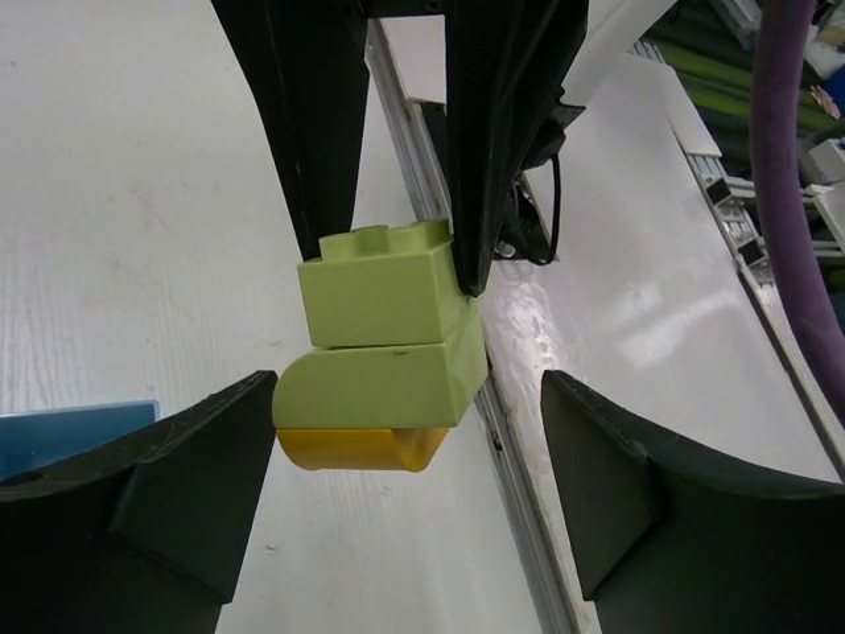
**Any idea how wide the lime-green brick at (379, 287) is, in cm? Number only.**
3.4

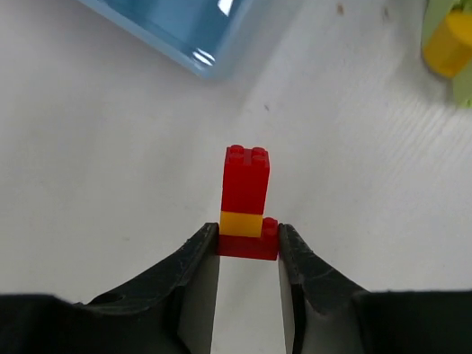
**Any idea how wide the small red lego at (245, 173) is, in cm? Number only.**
1.6

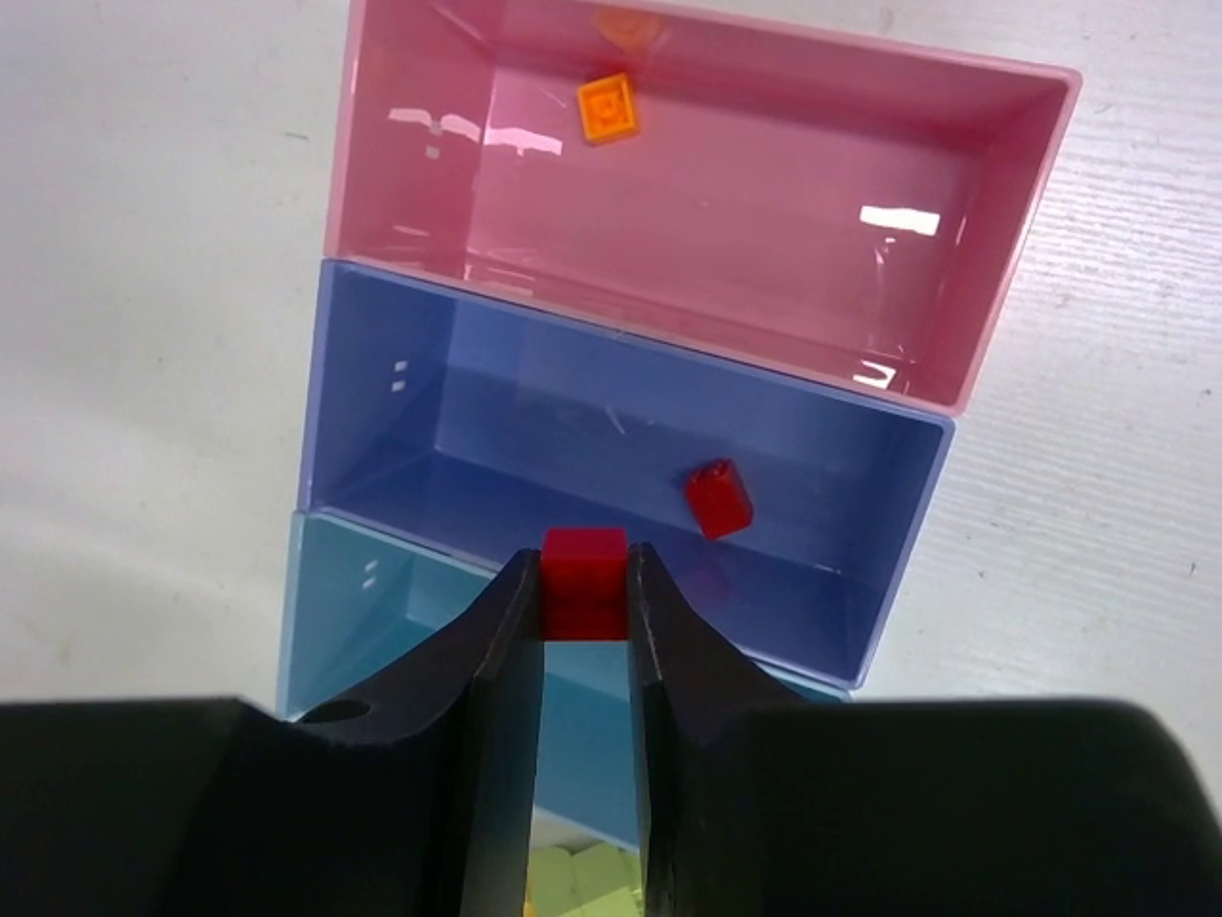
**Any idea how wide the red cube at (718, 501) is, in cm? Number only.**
1.8

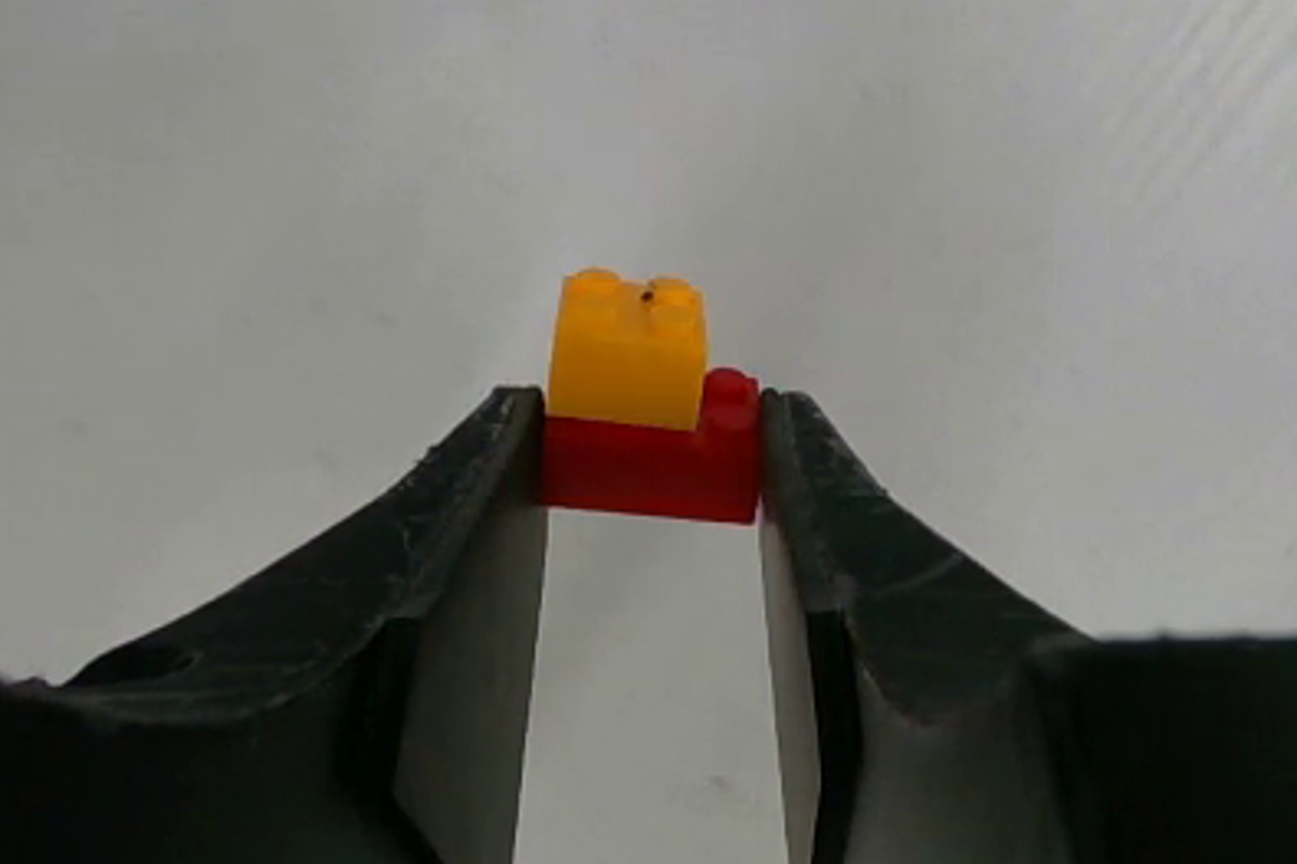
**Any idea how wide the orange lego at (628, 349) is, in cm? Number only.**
1.5

